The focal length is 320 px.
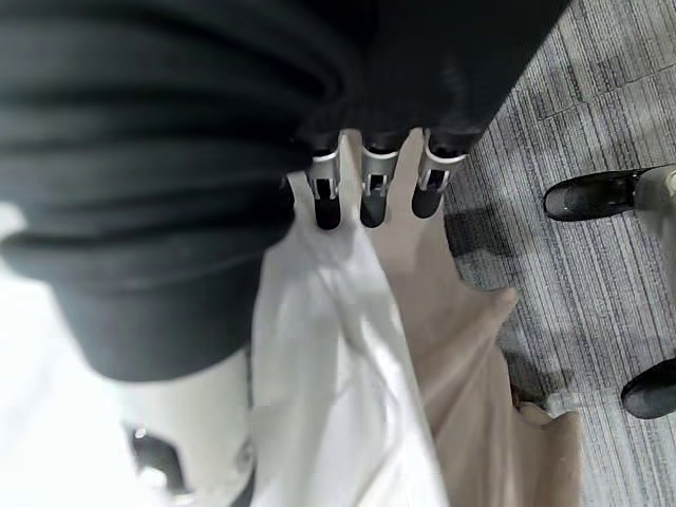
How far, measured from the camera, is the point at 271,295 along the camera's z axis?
141 millimetres

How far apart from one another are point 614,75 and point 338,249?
0.600 m

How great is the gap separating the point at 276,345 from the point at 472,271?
539mm

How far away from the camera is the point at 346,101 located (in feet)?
0.218

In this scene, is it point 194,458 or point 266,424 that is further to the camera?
point 266,424

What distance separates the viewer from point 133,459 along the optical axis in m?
0.066

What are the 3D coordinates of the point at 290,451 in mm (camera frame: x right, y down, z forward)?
(-16, 78, 133)

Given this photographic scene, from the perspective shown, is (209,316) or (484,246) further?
(484,246)

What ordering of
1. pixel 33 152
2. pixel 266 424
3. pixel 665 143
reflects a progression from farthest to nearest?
1. pixel 665 143
2. pixel 266 424
3. pixel 33 152

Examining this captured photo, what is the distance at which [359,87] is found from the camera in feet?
0.208

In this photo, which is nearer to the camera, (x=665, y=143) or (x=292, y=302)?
(x=292, y=302)

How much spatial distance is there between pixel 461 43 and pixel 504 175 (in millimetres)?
578

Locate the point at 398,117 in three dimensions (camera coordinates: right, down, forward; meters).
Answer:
(0.016, -0.035, 0.075)

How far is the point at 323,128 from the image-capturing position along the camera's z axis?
0.232 feet

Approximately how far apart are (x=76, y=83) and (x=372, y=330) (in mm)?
130

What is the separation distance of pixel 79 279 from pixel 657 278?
0.709 m

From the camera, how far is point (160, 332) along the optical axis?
0.187 ft

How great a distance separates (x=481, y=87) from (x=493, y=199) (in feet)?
1.845

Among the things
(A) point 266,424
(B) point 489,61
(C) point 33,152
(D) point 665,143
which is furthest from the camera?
(D) point 665,143

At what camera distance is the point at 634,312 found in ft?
1.671

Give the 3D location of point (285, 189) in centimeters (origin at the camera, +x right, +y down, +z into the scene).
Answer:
(-0.9, -1.6, 6.9)

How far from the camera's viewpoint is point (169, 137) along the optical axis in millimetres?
46

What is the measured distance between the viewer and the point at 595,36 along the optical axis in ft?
1.545
